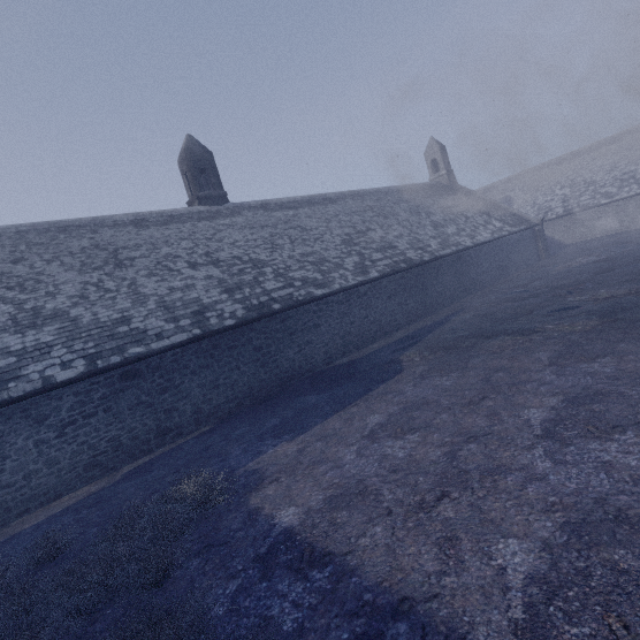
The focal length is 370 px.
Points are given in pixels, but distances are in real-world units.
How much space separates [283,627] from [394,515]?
76.2 inches

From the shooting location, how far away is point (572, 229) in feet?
115

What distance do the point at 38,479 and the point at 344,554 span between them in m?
8.87

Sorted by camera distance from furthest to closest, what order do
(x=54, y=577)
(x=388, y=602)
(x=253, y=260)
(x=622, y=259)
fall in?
(x=622, y=259) → (x=253, y=260) → (x=54, y=577) → (x=388, y=602)

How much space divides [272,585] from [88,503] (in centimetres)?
655

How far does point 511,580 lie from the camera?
3.79 metres

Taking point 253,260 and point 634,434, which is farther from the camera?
point 253,260

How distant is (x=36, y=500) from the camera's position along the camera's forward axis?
958 cm

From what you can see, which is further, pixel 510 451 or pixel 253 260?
pixel 253 260

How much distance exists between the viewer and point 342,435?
27.4 feet

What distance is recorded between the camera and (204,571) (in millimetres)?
5380

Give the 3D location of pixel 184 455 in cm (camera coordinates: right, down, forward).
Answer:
(-364, 362, 1020)

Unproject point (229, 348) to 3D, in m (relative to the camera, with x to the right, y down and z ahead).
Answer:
(-3.13, 0.95, 12.93)

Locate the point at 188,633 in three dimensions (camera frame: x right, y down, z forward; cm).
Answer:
(-137, 326, 403)

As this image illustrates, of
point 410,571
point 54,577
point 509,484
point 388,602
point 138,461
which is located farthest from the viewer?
point 138,461

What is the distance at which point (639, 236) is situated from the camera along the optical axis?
2559 centimetres

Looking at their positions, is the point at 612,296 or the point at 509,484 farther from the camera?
the point at 612,296

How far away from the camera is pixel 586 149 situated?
37.1 meters

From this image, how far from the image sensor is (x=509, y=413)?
23.0 feet

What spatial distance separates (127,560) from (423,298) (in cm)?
1694

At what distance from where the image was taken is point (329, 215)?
73.3 ft

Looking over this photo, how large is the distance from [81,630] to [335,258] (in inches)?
605

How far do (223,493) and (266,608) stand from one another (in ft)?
10.2
